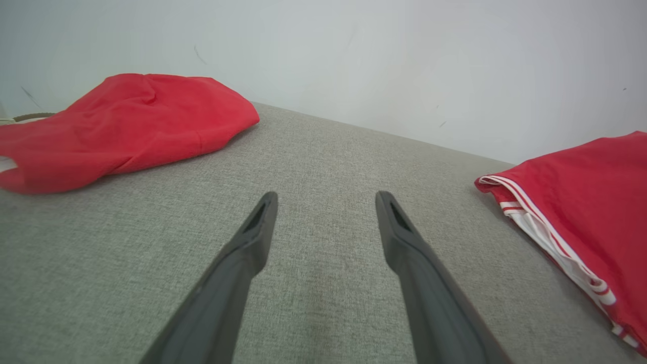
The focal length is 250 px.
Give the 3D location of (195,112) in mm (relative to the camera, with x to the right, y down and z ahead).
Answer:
(-133, -65, 259)

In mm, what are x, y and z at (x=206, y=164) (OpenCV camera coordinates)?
(-105, -10, 225)

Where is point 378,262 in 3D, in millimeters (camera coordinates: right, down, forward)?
(40, 64, 179)

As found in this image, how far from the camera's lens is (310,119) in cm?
38.1

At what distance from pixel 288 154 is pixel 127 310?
0.597 ft

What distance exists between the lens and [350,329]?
0.467 feet

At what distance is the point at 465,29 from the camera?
0.466 meters

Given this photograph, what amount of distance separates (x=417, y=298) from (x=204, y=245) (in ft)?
0.471

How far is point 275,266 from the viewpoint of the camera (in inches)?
6.36

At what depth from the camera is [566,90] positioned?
517 mm

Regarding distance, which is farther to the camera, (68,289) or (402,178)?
(402,178)

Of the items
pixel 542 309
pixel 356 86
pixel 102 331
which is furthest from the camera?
pixel 356 86

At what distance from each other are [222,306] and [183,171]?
0.182m

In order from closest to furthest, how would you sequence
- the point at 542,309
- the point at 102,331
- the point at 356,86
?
the point at 102,331 → the point at 542,309 → the point at 356,86

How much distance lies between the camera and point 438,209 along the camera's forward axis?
244mm

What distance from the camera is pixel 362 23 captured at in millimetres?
467

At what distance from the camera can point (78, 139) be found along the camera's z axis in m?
0.188

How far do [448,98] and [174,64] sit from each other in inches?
23.43

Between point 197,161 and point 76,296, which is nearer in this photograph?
point 76,296

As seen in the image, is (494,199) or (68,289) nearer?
(68,289)

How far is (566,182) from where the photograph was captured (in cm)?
24.5

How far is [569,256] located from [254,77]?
0.556 meters

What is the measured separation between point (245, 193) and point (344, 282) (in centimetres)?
10.5
